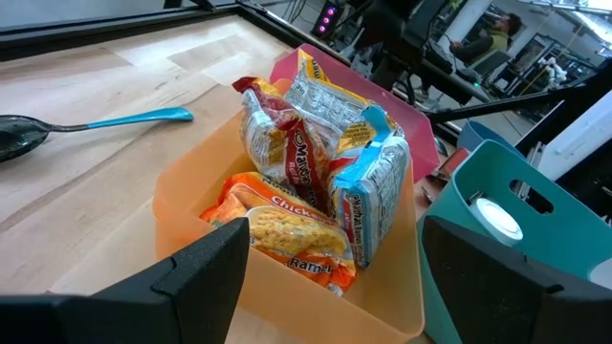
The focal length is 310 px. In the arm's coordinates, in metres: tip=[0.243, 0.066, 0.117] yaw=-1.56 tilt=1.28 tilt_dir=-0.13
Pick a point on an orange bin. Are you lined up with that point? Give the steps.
Orange bin: pixel (316, 319)
Spot straight below the gripper: below the image
Error right in the image ≈ 0.044 m
Error up in the image ≈ 0.025 m
Image right, in the arm's axes = (cos(yaw), sin(yaw)) = (cos(-1.56), sin(-1.56)) = (0.011, -1.000)
Image up, in the arm's axes = (-sin(yaw), cos(yaw)) = (1.000, 0.011)
Move = error right × image right + error up × image up = 0.044 × (0.011, -1.000) + 0.025 × (1.000, 0.011) = (0.025, -0.044) m
New position = tip + move = (0.243, 0.066) + (0.025, -0.044) = (0.268, 0.022) m
Length of the move = √(0.025² + (-0.044)²) = 0.051 m
Lined up (within 0.02 m)? 0.051 ≥ 0.02, so no
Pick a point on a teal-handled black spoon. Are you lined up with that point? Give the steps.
Teal-handled black spoon: pixel (24, 130)
Spot straight below the gripper: below the image
Error right in the image ≈ -0.183 m
Error up in the image ≈ 0.120 m
Image right, in the arm's axes = (cos(yaw), sin(yaw)) = (cos(-1.56), sin(-1.56)) = (0.011, -1.000)
Image up, in the arm's axes = (-sin(yaw), cos(yaw)) = (1.000, 0.011)
Move = error right × image right + error up × image up = -0.183 × (0.011, -1.000) + 0.120 × (1.000, 0.011) = (0.118, 0.184) m
New position = tip + move = (0.243, 0.066) + (0.118, 0.184) = (0.361, 0.250) m
Length of the move = √(0.118² + 0.184²) = 0.219 m
Lined up (within 0.02 m)? 0.219 ≥ 0.02, so no
